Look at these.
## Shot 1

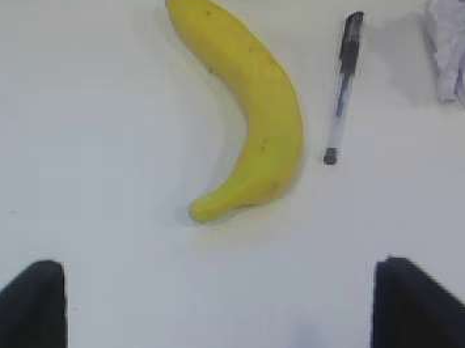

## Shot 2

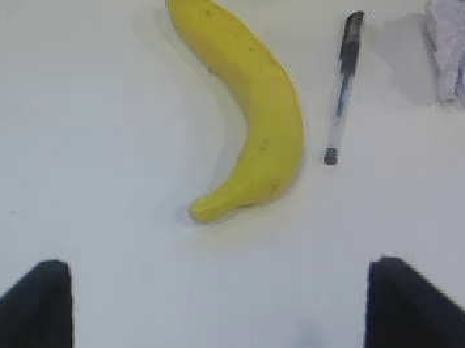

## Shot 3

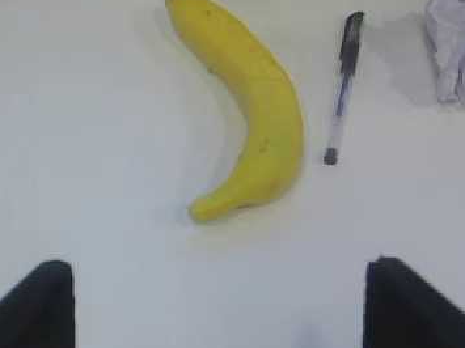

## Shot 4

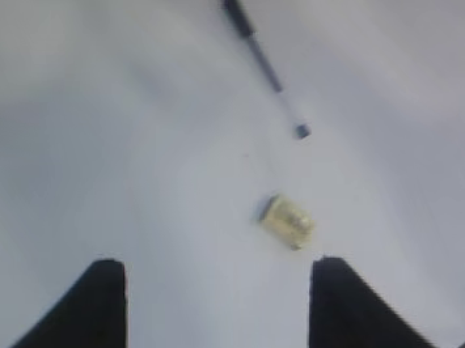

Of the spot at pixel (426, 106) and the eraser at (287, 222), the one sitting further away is the spot at pixel (426, 106).
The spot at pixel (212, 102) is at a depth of 16.8in.
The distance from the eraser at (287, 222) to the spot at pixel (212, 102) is 3.7in.
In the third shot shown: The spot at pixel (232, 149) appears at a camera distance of 16.9in.
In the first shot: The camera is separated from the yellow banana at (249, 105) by 16.5in.
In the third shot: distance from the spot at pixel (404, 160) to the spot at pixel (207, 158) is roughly 5.2in
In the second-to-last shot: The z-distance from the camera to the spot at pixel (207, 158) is 16.6in.
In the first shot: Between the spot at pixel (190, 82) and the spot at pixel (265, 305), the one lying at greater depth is the spot at pixel (190, 82).
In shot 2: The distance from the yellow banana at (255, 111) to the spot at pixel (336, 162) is 2.6in.
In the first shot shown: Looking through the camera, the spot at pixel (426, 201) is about 16.4in away.
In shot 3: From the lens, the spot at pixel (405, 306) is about 3.9in away.
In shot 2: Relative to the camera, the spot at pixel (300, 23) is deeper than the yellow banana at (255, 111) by 3.8in.
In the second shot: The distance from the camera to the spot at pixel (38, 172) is 16.0in.
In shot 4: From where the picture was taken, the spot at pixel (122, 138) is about 15.4in away.
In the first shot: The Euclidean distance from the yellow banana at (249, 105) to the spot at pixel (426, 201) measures 5.0in.
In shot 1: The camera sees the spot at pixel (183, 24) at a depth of 18.2in.
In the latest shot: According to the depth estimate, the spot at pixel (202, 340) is 15.0in from the camera.
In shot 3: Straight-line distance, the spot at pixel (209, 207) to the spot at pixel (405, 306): 11.0in.
